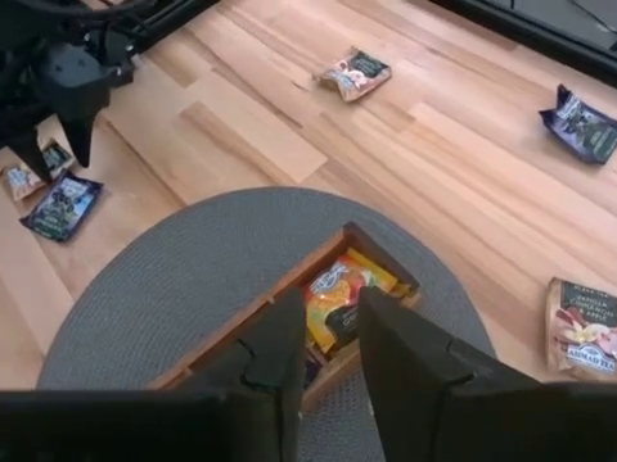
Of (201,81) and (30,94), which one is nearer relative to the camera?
(30,94)

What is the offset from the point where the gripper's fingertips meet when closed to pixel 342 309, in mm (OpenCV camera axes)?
(16, 34, 174)

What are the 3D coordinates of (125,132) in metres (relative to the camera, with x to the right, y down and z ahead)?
(-0.212, -0.114, 0.474)

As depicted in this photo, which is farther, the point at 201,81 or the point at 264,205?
the point at 201,81

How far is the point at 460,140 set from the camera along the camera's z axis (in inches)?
16.39

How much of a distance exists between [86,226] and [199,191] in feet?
0.398

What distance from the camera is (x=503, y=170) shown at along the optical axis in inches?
15.54

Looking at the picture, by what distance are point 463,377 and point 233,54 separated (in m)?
0.526

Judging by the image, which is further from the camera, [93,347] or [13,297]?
[13,297]

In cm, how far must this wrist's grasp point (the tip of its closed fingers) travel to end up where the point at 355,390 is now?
23.2

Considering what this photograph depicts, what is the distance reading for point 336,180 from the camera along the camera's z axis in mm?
410

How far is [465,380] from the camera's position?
0.062 meters

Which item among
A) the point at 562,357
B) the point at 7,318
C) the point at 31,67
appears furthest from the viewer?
the point at 7,318

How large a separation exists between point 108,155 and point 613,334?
1.639ft

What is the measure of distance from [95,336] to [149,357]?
0.186 ft

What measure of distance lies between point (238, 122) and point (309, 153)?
0.305 ft

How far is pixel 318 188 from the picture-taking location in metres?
0.408

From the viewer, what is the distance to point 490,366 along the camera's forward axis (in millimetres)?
66

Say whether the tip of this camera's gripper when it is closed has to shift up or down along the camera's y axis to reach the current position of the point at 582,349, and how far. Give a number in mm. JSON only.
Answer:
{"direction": "down", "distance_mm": 66}

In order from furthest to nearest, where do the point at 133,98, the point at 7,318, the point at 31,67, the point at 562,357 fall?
the point at 133,98, the point at 7,318, the point at 31,67, the point at 562,357

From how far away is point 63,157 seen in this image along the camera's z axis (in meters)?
0.462

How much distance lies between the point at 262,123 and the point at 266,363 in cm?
41.7

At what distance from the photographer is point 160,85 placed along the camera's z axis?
19.86 inches

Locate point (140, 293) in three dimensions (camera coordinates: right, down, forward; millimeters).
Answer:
(-153, 57, 373)

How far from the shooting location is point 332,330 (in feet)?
0.899

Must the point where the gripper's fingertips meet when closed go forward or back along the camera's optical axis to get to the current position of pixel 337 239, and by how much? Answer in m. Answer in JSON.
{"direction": "forward", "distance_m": 0.214}

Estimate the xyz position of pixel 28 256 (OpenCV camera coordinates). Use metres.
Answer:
(-0.282, 0.025, 0.408)
